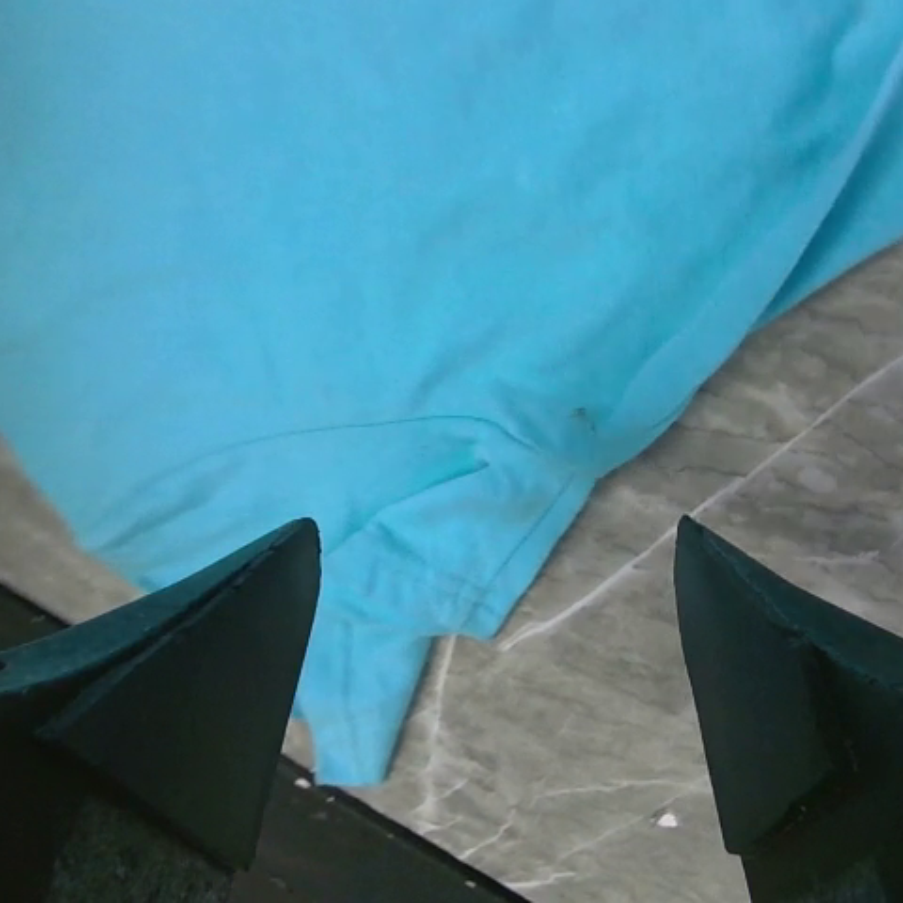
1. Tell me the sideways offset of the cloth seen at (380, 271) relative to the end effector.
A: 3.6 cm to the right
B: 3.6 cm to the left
B: 3.6 cm to the left
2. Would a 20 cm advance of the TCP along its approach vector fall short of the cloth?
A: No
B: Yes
A: No
